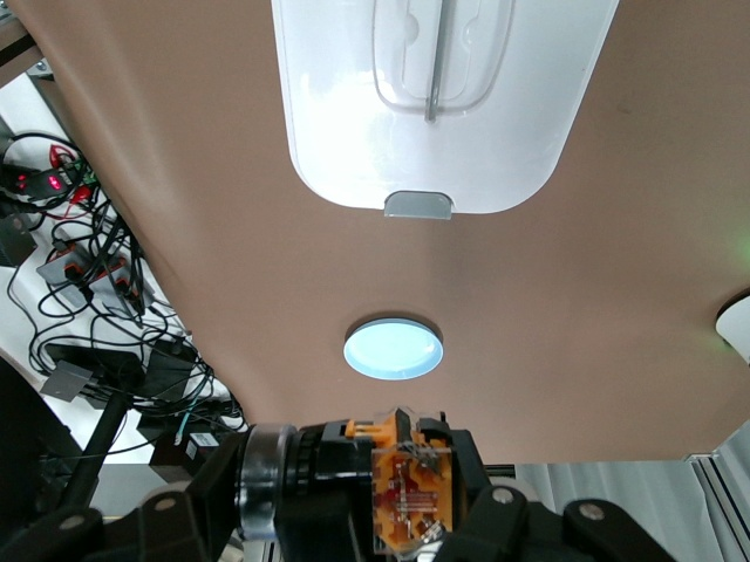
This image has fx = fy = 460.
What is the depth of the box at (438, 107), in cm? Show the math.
True span ≈ 23.7 cm
Opposite edges: (284, 107), (579, 107)
Span in pixels = 579 - 284 = 295 px
Depth = focal length × true span / span in pixels = 460 × 23.7 / 295 = 37.0 cm
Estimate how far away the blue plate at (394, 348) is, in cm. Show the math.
True span ≈ 18.3 cm
Opposite edges: (343, 348), (442, 348)
Span in pixels = 442 - 343 = 99 px
Depth = focal length × true span / span in pixels = 460 × 18.3 / 99 = 85.0 cm
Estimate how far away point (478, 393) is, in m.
0.987
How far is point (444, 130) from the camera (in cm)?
37.7
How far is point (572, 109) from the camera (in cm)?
36.0
